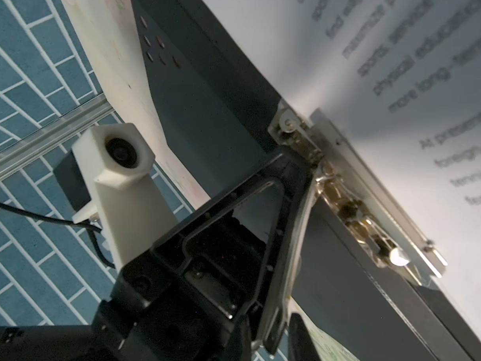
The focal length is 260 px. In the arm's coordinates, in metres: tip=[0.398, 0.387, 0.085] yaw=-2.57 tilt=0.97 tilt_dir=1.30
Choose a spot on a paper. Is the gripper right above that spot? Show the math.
Paper: pixel (457, 40)
Where the gripper would land: (358, 216)
Error right in the image ≈ -0.006 m (as if seen from straight overhead; perspective puts the point's pixel right of the landing spot)
Error up in the image ≈ 0.072 m
Image right, in the arm's axes = (cos(yaw), sin(yaw)) = (cos(-2.57), sin(-2.57)) = (-0.841, -0.541)
Image up, in the arm's axes = (-sin(yaw), cos(yaw)) = (0.541, -0.841)
Move = error right * image right + error up * image up = -0.006 * (-0.841, -0.541) + 0.072 * (0.541, -0.841) = (0.044, -0.057) m
New position = tip + move = (0.398, 0.387) + (0.044, -0.057) = (0.442, 0.330) m
Length of the move = sqrt(0.044^2 + (-0.057)^2) = 0.072 m
Lined up (within 0.02 m)? 0.072 >= 0.02, so no
